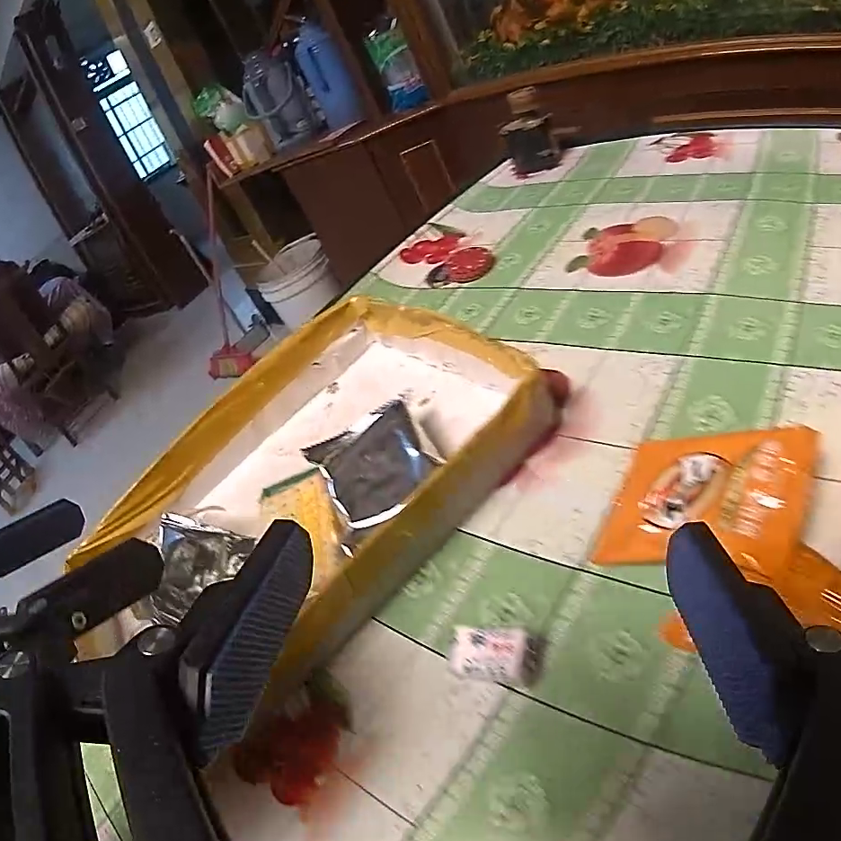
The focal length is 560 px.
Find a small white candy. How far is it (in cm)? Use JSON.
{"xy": [495, 656], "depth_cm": 18.8}
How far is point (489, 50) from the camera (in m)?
1.263
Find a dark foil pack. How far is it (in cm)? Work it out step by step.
Location: (374, 467)
Opposite edges: (331, 493), (422, 436)
Size in pixels = sqrt((422 - 331)^2 + (493 - 436)^2) = 107 px
Actual size ≈ 5.6 cm
Distance = focal length * actual size / size in pixels = 560 * 5.6 / 107 = 29.3 cm
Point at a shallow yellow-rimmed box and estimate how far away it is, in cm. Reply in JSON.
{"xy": [437, 328], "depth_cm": 33.7}
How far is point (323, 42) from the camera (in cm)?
136.8
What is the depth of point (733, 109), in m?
1.013
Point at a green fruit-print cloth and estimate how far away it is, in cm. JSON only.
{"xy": [742, 265], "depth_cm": 33.3}
